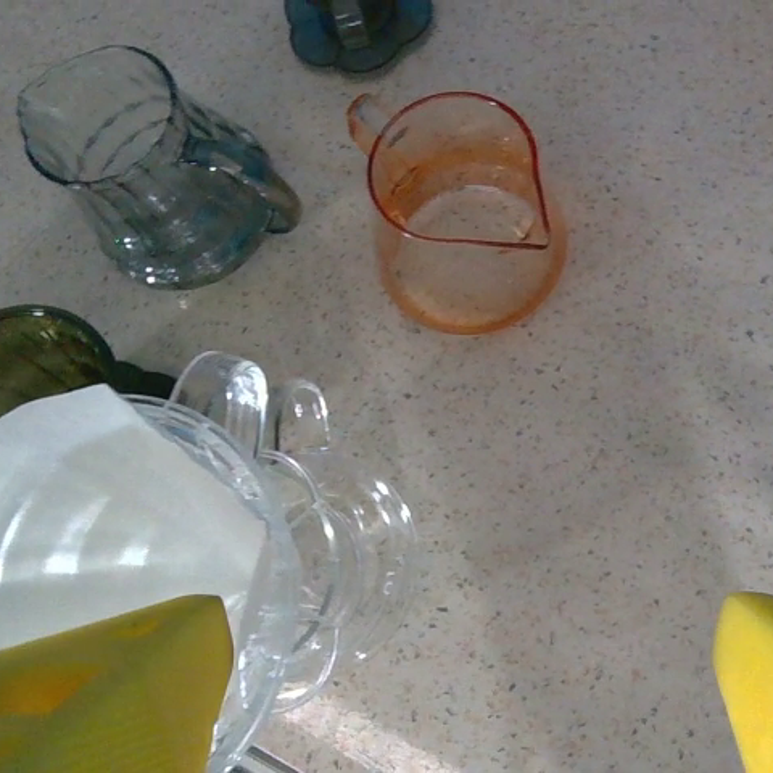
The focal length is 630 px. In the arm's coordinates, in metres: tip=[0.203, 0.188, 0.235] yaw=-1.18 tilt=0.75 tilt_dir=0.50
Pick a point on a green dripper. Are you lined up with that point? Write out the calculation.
Green dripper: at (16, 363)
Where the gripper would land if lowered straight down: (519, 590)
Gap right in the image ~ -0.234 m
Gap up in the image ~ 0.106 m
Image right, in the arm's axes = (cos(yaw), sin(yaw)) = (cos(-1.18), sin(-1.18)) = (0.381, -0.925)
Image up, in the arm's axes = (-sin(yaw), cos(yaw)) = (0.925, 0.381)
Move = gap right * image right + gap up * image up = -0.234 * (0.381, -0.925) + 0.106 * (0.925, 0.381) = (0.009, 0.257) m
Target = tip + move = (0.203, 0.188) + (0.009, 0.257) = (0.212, 0.445) m
Distance to move = sqrt(0.009**2 + 0.257**2) = 0.257 m
Lined up (within 0.02 m)? 0.257 >= 0.02, so no
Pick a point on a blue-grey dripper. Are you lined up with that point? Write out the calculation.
Blue-grey dripper: at (321, 39)
Where the gripper would land if lowered straight down: (519, 590)
Gap right in the image ~ -0.112 m
Gap up in the image ~ 0.332 m
Image right, in the arm's axes = (cos(yaw), sin(yaw)) = (cos(-1.18), sin(-1.18)) = (0.381, -0.925)
Image up, in the arm's axes = (-sin(yaw), cos(yaw)) = (0.925, 0.381)
Move = gap right * image right + gap up * image up = -0.112 * (0.381, -0.925) + 0.332 * (0.925, 0.381) = (0.264, 0.230) m
Target = tip + move = (0.203, 0.188) + (0.264, 0.230) = (0.467, 0.418) m
Distance to move = sqrt(0.264**2 + 0.230**2) = 0.350 m
Lined up (within 0.02 m)? 0.350 >= 0.02, so no
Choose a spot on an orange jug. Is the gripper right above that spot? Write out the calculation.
Orange jug: at (462, 210)
Where the gripper would land if lowered straight down: (519, 590)
Gap right in the image ~ -0.025 m
Gap up in the image ~ 0.209 m
Image right, in the arm's axes = (cos(yaw), sin(yaw)) = (cos(-1.18), sin(-1.18)) = (0.381, -0.925)
Image up, in the arm's axes = (-sin(yaw), cos(yaw)) = (0.925, 0.381)
Move = gap right * image right + gap up * image up = -0.025 * (0.381, -0.925) + 0.209 * (0.925, 0.381) = (0.184, 0.103) m
Target = tip + move = (0.203, 0.188) + (0.184, 0.103) = (0.387, 0.291) m
Distance to move = sqrt(0.184**2 + 0.103**2) = 0.211 m
Lined up (within 0.02 m)? 0.211 >= 0.02, so no
